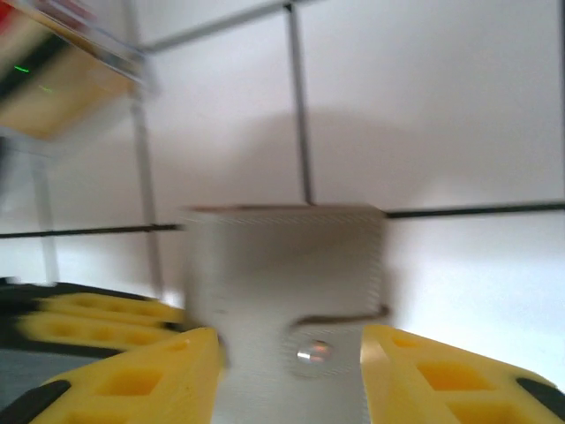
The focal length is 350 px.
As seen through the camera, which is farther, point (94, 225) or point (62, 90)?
point (94, 225)

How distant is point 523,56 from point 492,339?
10.7 cm

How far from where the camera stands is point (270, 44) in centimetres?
16.3

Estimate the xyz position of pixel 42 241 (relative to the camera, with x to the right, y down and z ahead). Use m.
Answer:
(-0.173, 0.019, 0.250)

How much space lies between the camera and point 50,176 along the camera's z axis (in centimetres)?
23.9

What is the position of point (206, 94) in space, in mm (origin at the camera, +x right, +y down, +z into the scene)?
(-40, -63, 181)

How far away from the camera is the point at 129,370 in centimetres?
7.0

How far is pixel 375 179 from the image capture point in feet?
0.490

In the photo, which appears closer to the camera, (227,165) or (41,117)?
(227,165)

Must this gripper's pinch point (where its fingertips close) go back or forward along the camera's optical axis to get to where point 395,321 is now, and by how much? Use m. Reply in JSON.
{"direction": "forward", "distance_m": 0.058}

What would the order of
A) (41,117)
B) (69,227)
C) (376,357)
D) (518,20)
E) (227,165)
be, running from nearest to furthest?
(376,357) → (518,20) → (227,165) → (41,117) → (69,227)

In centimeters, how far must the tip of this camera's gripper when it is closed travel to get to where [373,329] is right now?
2.3

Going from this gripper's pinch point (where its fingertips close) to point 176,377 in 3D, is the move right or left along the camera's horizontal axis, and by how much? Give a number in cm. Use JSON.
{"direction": "left", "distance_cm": 2.2}

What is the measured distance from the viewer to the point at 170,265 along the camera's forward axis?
7.92 inches

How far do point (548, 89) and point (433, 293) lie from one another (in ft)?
0.281

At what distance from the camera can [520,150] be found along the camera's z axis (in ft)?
0.416

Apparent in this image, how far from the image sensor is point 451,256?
0.458 ft

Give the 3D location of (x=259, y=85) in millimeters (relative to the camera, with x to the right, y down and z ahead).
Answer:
(-11, -63, 168)

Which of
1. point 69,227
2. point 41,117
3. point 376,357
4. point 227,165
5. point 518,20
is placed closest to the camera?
point 376,357

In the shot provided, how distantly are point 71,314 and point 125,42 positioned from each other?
5.90 inches

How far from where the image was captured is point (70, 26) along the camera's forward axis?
0.532ft

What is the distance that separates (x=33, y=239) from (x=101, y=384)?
0.243 meters

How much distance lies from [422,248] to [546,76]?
75 millimetres

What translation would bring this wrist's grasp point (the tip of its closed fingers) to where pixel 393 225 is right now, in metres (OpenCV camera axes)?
(0.045, -0.030, 0.055)

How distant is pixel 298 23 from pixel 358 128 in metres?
0.056

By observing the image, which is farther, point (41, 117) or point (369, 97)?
point (41, 117)

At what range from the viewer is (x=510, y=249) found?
0.429 feet
